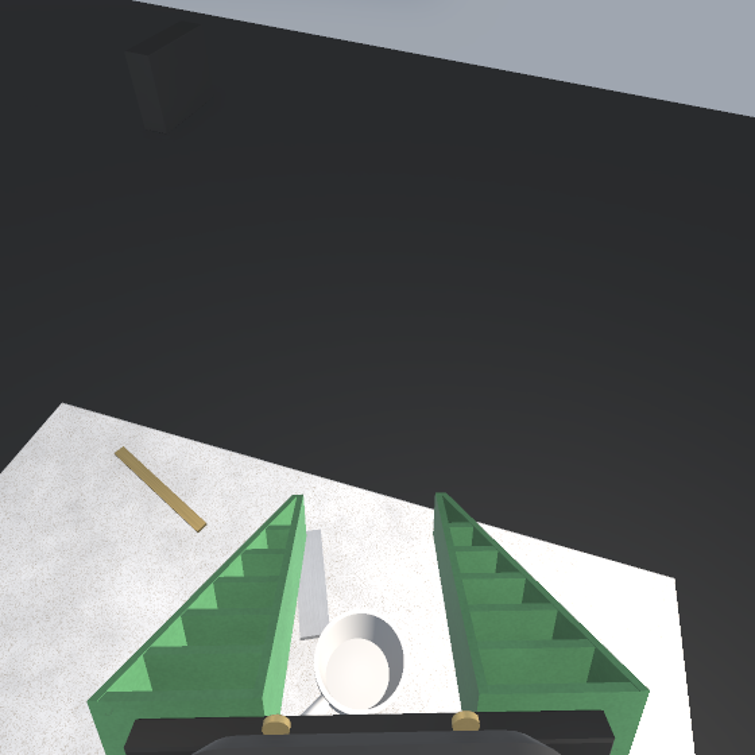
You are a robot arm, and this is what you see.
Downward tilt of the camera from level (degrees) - 50°
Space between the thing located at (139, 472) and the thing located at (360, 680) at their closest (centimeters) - 19cm
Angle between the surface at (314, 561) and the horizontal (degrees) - 0°
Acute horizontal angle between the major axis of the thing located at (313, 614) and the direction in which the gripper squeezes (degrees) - 82°
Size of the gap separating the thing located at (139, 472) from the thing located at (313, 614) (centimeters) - 10cm
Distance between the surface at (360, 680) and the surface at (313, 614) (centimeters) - 7cm
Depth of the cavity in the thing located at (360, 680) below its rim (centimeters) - 7cm
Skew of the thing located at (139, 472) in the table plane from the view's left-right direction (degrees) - 38°
